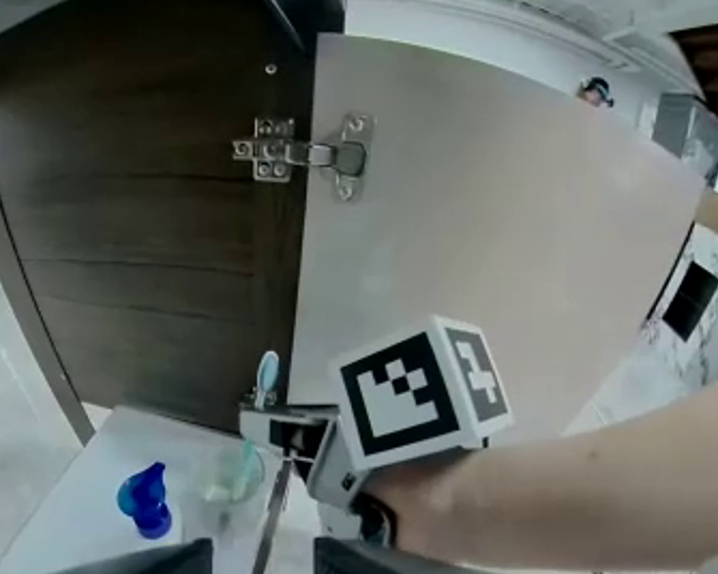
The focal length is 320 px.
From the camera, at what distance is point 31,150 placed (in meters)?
0.241

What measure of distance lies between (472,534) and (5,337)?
1501 mm

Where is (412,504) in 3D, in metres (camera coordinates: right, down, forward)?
(0.038, 0.122, 0.164)

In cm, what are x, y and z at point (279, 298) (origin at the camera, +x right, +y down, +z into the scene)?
(-7.8, 1.0, 32.1)

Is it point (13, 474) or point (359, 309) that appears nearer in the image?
point (359, 309)

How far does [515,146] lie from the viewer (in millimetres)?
252

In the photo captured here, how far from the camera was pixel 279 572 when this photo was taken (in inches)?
17.22

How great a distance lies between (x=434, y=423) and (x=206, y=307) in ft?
0.892

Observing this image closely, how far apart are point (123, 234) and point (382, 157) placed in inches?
10.35

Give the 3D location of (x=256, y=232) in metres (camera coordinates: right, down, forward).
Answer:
(-0.091, -0.053, 0.294)

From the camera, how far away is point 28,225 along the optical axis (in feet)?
0.895

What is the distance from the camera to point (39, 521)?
0.638 ft

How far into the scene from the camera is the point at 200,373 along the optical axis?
14.34 inches

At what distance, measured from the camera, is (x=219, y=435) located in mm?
404

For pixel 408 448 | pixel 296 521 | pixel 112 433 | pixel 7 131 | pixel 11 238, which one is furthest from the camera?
pixel 296 521

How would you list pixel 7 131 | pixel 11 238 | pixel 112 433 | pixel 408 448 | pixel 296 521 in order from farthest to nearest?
1. pixel 296 521
2. pixel 112 433
3. pixel 11 238
4. pixel 7 131
5. pixel 408 448

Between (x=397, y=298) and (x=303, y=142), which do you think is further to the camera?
(x=397, y=298)

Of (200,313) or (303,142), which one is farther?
(200,313)

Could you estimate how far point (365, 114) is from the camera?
0.237 metres

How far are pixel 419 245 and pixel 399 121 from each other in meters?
0.095

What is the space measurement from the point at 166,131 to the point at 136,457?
406mm

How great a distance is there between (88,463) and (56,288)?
0.835 ft

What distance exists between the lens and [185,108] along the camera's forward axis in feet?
0.811
